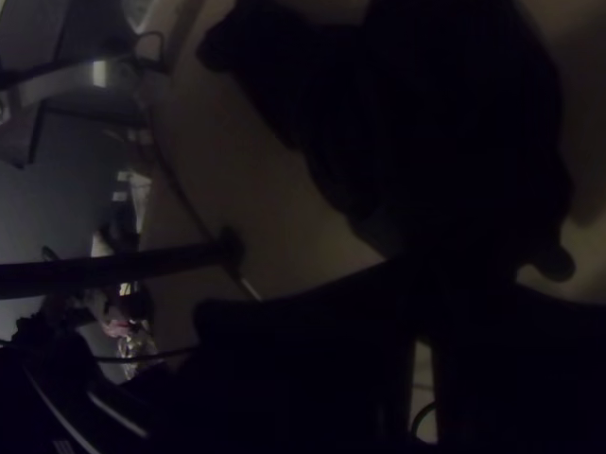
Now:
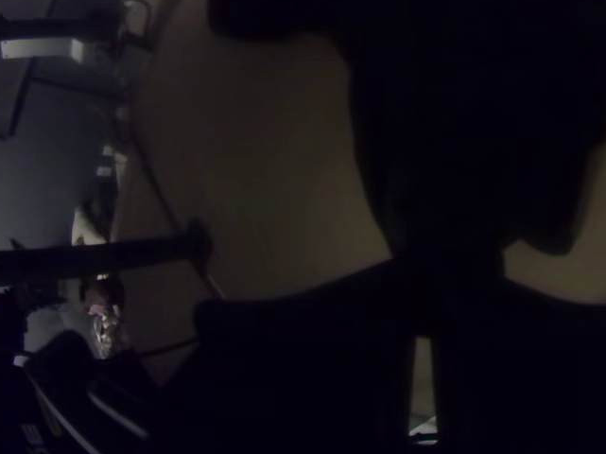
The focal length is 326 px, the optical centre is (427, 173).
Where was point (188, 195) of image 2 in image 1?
[218, 205]
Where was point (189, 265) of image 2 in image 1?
[222, 270]
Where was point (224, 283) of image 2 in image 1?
[257, 283]
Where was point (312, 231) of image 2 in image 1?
[339, 226]
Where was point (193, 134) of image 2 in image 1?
[219, 149]
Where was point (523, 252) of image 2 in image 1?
hidden
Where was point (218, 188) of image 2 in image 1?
[248, 196]
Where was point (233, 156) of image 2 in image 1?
[261, 165]
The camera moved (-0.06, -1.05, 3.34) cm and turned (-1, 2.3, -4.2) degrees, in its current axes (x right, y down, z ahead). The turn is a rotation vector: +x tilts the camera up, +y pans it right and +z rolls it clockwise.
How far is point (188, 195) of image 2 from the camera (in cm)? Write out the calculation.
Same point in image 1: (218, 205)
Lens distortion: too large to triangulate
Depth ≈ 30.3 cm
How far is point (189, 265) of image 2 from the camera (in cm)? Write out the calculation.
Same point in image 1: (222, 270)
Lens distortion: too large to triangulate
Depth ≈ 29.9 cm
